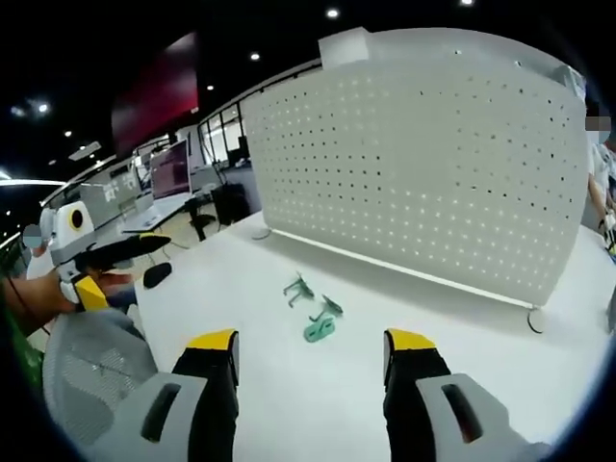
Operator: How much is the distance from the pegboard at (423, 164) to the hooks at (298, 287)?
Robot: about 292 mm
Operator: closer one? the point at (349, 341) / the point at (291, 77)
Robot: the point at (349, 341)
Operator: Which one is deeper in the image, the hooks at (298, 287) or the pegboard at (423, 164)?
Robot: the hooks
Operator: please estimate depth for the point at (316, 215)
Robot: about 437 mm
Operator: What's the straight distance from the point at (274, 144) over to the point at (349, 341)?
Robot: about 409 mm
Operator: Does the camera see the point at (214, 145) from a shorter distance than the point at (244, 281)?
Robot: nope
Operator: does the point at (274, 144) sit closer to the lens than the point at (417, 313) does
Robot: nope
